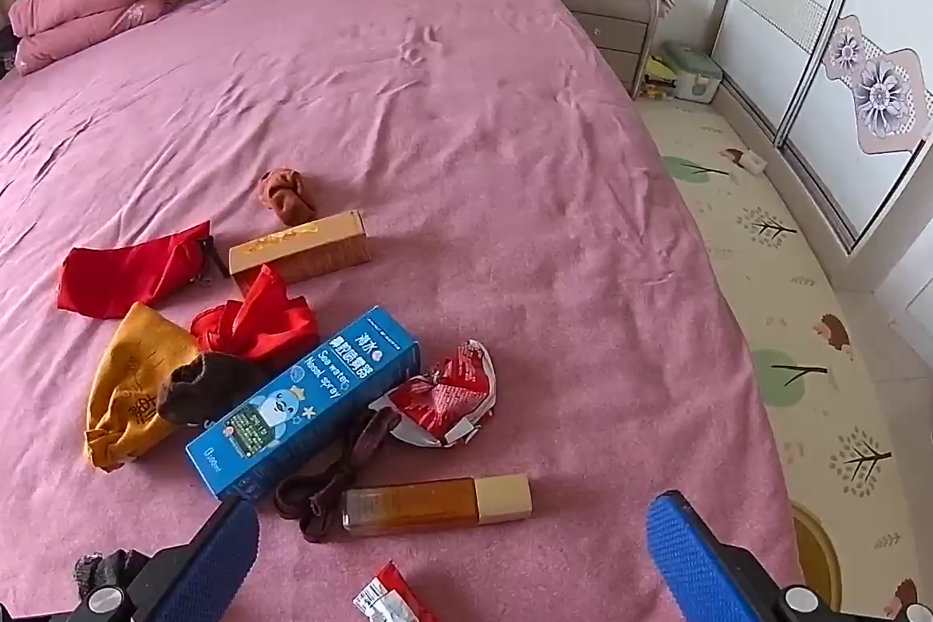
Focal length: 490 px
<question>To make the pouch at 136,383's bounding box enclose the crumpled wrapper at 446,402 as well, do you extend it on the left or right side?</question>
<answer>Right</answer>
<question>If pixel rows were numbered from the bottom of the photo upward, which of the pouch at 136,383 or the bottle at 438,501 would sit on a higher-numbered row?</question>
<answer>The pouch</answer>
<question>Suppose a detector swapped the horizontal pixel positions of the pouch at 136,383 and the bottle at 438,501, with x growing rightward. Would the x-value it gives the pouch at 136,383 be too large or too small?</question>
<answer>Too large</answer>
